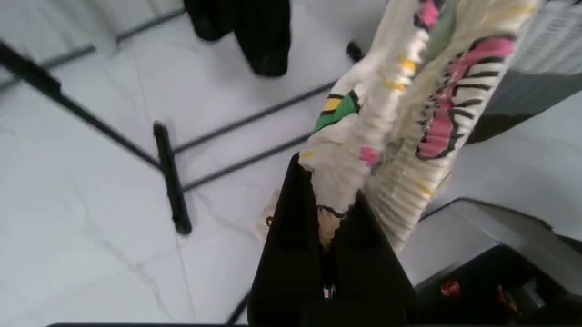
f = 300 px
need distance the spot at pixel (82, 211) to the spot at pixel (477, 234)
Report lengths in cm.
around 108.6 cm
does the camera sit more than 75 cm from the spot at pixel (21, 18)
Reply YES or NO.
YES
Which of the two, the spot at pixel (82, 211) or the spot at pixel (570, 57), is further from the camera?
the spot at pixel (82, 211)
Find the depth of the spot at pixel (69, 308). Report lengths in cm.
around 83.2 cm
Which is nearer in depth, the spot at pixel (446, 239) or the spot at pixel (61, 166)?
the spot at pixel (446, 239)
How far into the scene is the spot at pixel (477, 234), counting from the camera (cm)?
around 53.0 cm
